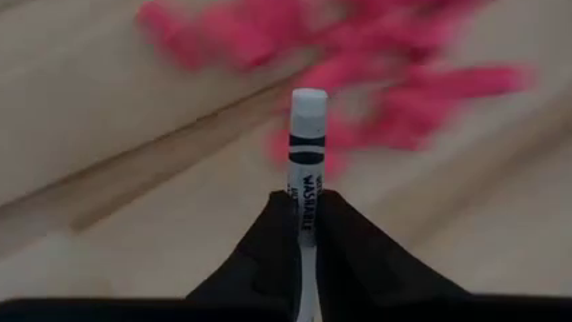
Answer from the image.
Measured from the camera, the closer of the spot at pixel <425, 195> and the spot at pixel <100, 225> is the spot at pixel <100, 225>.
The spot at pixel <38, 226> appears at a camera distance of 13.7 centimeters.
In the real scene, the spot at pixel <38, 226> and the spot at pixel <469, 76> are separated by 15.4 centimeters, point to point.
Seen from the camera, the spot at pixel <469, 76> lies at a depth of 15.3 centimeters.
